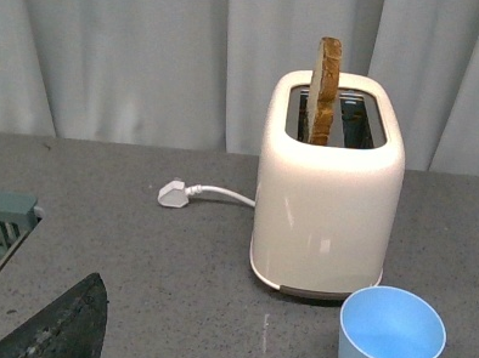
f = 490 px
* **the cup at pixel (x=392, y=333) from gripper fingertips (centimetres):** 33.7
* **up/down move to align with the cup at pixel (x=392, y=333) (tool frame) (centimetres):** down: 23.1
